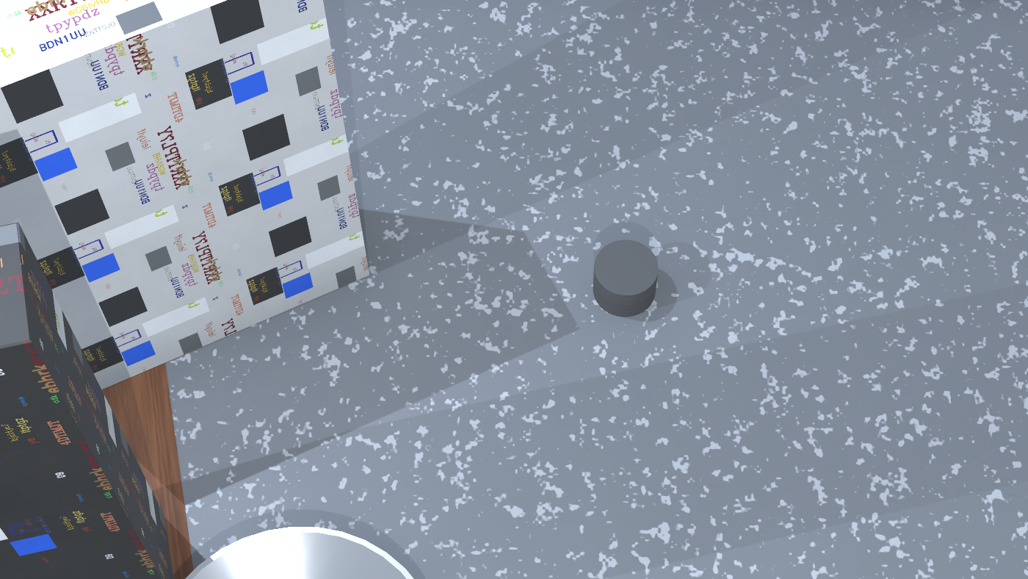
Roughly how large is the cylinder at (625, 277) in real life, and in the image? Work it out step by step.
Actual size ≈ 4.5 cm
Edge pixels: (623, 316), (628, 239)
Size in the image = √((628 − 623)² + (316 − 239)²) = 77 px
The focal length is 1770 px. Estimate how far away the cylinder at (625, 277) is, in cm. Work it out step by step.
Depth = focal length × actual size / size in the image = 1770 × 4.5 / 77 = 103.4 cm
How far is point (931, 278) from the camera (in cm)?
103.7
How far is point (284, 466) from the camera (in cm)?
98.4
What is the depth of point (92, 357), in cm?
97.4
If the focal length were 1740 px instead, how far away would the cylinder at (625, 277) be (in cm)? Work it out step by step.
Depth = focal length × actual size / size in the image = 1740 × 4.5 / 77 = 101.7 cm
